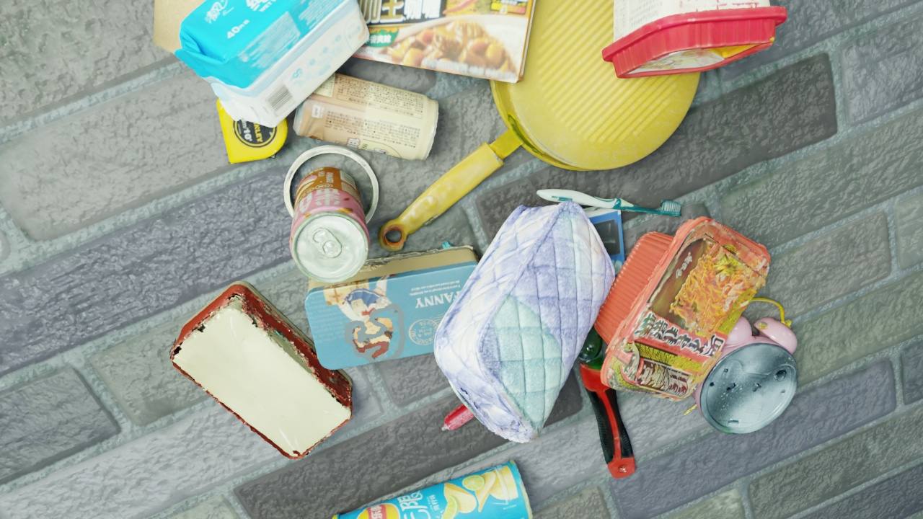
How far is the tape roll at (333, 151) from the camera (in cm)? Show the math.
Edges: (283, 185), (378, 185)
Actual size across the line of sight ≈ 8.8 cm
Apparent size = 378 - 283 = 95 px
Focal length ≈ 660 px
Depth = focal length * actual size / apparent size = 660 * 8.8 / 95 = 61.1 cm
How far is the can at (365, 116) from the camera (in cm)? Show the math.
Edges: (298, 107), (434, 137)
Actual size across the line of sight ≈ 12.1 cm
Apparent size = sqrt((434 - 298)^2 + (137 - 107)^2) = 139 px
Depth = focal length * actual size / apparent size = 660 * 12.1 / 139 = 57.5 cm
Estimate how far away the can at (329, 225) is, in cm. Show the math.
Edges: (329, 167), (329, 283)
Actual size across the line of sight ≈ 9.5 cm
Apparent size = 283 - 167 = 116 px
Depth = focal length * actual size / apparent size = 660 * 9.5 / 116 = 54.1 cm
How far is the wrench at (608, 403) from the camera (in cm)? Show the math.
Edges: (587, 335), (624, 477)
Actual size across the line of sight ≈ 16.4 cm
Apparent size = sqrt((624 - 587)^2 + (477 - 335)^2) = 147 px
Depth = focal length * actual size / apparent size = 660 * 16.4 / 147 = 73.6 cm
